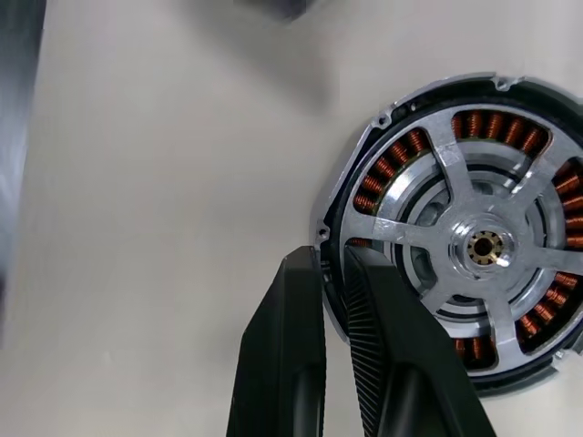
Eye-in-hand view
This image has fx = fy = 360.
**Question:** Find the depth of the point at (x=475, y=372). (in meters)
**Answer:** 0.104 meters

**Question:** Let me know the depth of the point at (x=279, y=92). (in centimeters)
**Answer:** 12.2 centimeters

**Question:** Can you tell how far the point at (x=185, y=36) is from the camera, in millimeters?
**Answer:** 114 millimeters

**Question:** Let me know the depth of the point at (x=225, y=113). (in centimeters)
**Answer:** 11.8 centimeters

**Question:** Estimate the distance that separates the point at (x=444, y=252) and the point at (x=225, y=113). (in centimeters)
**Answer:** 8.1 centimeters

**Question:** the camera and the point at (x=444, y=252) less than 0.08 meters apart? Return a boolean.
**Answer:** false

